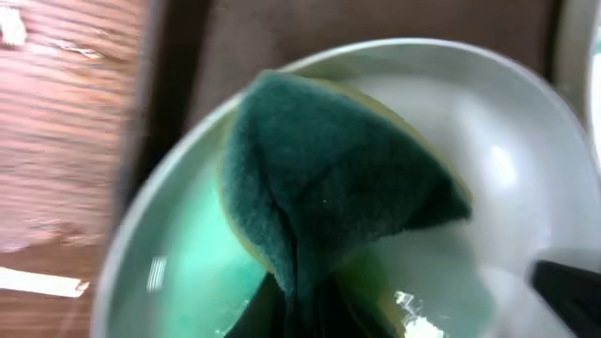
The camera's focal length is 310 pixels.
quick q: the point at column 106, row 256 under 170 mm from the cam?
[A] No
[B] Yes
[B] Yes
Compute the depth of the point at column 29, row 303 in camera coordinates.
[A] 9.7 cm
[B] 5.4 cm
[A] 9.7 cm
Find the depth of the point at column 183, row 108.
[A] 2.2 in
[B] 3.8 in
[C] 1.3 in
[B] 3.8 in
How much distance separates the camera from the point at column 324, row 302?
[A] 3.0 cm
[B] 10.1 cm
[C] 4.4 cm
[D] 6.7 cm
[D] 6.7 cm
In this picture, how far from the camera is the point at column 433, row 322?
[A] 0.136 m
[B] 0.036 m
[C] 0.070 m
[A] 0.136 m
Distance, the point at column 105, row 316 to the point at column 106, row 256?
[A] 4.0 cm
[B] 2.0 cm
[B] 2.0 cm
